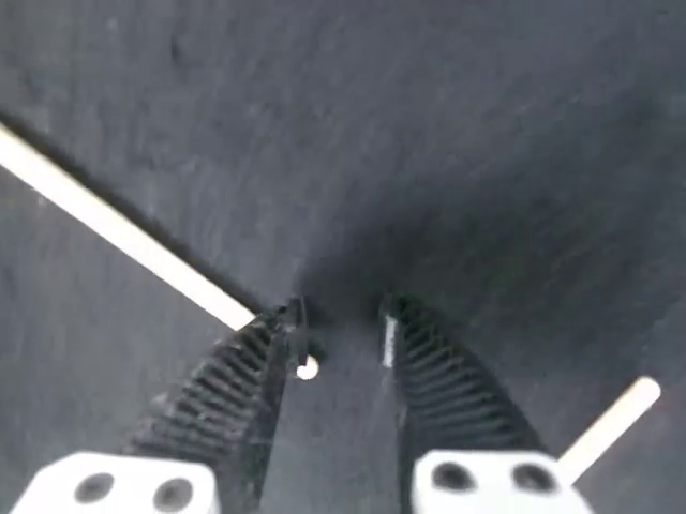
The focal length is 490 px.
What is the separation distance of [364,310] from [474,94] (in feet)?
0.181

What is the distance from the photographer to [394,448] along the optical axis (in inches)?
5.33

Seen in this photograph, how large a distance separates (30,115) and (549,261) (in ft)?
0.394

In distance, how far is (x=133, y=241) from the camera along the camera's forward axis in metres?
0.116

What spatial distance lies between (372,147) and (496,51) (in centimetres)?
3.1

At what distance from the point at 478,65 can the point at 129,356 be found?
4.32 inches

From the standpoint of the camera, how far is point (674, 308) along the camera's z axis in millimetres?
117

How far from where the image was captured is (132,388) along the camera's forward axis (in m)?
0.132

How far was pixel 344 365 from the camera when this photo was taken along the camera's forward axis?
12.7 cm

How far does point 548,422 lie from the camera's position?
131 mm

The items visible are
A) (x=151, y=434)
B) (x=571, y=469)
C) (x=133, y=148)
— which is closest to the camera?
(x=151, y=434)

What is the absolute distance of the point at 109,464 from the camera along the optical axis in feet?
0.251

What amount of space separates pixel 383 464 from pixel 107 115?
11.5 centimetres

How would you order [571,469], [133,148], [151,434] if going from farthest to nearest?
[571,469], [133,148], [151,434]

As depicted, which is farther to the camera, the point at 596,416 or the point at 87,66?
the point at 596,416

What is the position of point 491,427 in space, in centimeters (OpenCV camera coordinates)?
(2.8, 3.2, 8.7)

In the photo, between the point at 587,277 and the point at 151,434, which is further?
the point at 587,277

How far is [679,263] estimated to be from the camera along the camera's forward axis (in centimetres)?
11.2

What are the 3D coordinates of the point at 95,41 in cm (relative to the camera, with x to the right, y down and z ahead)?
(-4.9, -4.3, 9.9)

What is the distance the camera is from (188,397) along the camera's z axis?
0.305 ft

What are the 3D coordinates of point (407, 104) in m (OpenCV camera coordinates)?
(0.015, -0.030, 0.101)

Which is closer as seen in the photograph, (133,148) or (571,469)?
(133,148)

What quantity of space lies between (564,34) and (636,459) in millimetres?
114
